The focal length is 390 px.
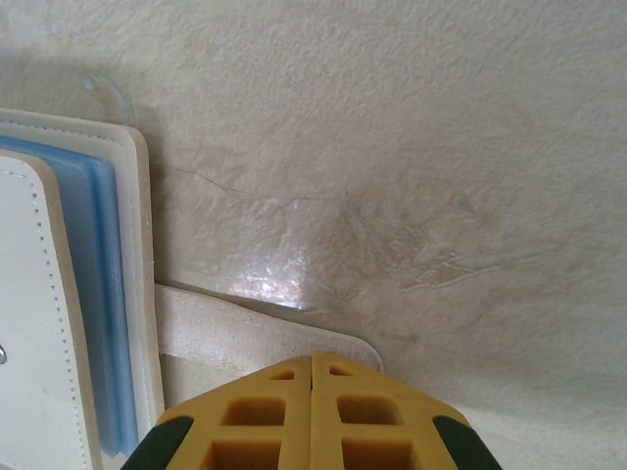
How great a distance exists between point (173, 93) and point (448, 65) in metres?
0.058

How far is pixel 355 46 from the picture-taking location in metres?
0.072

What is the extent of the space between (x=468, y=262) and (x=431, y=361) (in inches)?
1.03

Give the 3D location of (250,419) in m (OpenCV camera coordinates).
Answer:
(-0.012, 0.036, 0.074)

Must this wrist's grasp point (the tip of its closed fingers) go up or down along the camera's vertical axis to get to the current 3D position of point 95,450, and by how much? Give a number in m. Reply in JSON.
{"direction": "down", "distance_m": 0.026}

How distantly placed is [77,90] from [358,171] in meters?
0.071

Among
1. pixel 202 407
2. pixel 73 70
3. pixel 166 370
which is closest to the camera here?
pixel 202 407

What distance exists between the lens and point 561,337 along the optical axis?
7.9cm

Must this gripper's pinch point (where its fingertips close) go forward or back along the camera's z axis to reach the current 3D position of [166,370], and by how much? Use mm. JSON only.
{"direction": "forward", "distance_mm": 22}

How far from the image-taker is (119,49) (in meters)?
0.086

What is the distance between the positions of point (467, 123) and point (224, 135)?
5.0cm

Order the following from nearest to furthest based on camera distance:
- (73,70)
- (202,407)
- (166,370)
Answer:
(202,407), (73,70), (166,370)

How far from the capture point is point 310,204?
0.085m

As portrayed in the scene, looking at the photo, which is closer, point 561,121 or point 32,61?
point 561,121

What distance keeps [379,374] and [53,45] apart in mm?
106

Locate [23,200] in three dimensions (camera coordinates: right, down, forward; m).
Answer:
(-0.056, -0.006, 0.074)

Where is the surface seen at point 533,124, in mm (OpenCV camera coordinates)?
(40, -19, 68)

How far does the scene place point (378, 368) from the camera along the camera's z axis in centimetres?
9.3

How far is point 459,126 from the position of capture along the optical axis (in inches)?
2.82

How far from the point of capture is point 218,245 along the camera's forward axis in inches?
3.78

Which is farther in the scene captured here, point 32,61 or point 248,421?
point 32,61

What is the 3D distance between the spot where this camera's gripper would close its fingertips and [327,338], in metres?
0.009

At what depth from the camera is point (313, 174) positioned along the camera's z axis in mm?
83

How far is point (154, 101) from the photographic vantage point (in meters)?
0.088

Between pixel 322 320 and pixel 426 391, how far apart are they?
0.030 metres

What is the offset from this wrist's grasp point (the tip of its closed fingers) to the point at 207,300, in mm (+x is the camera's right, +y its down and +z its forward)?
(-28, -16, 7)

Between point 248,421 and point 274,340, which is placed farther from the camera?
point 274,340
